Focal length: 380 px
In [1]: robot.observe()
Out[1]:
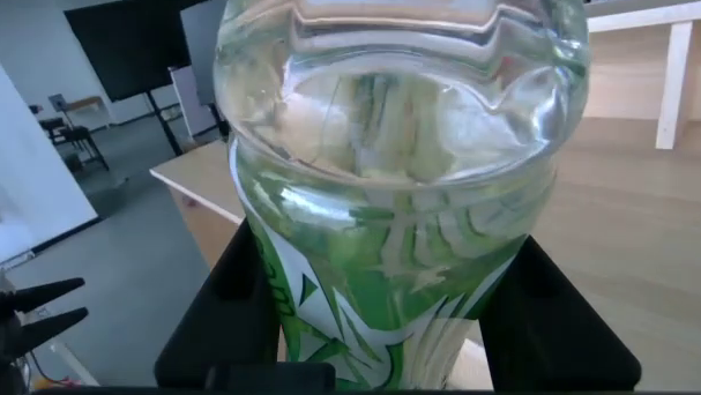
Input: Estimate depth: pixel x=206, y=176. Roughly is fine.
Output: It's about 968 millimetres away.
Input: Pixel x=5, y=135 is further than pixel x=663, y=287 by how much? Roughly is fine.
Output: 2309 millimetres, approximately.
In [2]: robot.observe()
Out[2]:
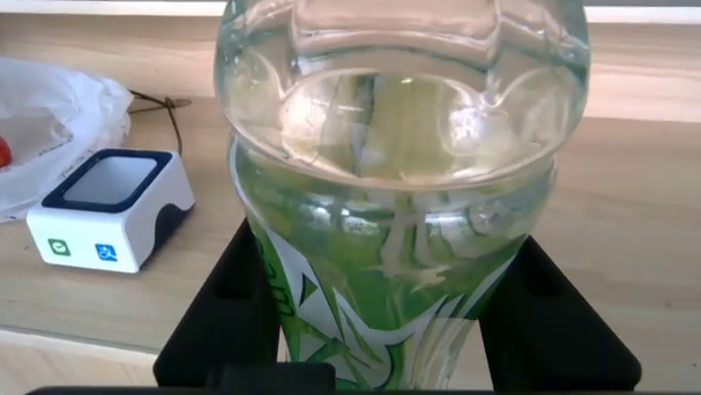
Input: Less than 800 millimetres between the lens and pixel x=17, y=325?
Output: Yes.
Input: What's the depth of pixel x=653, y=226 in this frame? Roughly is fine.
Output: It's roughly 397 millimetres from the lens.
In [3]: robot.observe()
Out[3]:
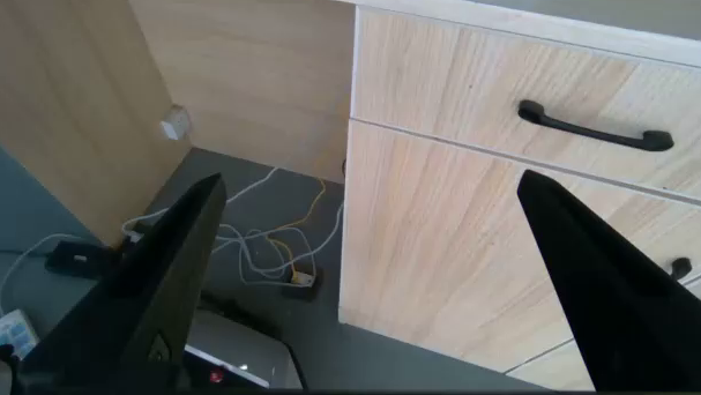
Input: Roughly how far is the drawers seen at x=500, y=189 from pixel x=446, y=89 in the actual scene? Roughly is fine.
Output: Just about 175 millimetres.
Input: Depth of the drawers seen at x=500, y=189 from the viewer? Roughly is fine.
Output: Maybe 482 millimetres.
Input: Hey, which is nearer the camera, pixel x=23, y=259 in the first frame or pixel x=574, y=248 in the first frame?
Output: Should be pixel x=574, y=248 in the first frame.
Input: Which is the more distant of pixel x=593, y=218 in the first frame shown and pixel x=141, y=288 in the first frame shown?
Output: Pixel x=141, y=288 in the first frame shown, I'd say.
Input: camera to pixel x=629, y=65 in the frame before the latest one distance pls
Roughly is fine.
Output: That's 565 millimetres.
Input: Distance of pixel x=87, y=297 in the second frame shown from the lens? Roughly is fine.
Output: It's 327 millimetres away.
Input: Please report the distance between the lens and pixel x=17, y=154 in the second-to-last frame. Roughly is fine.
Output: Estimated at 530 millimetres.
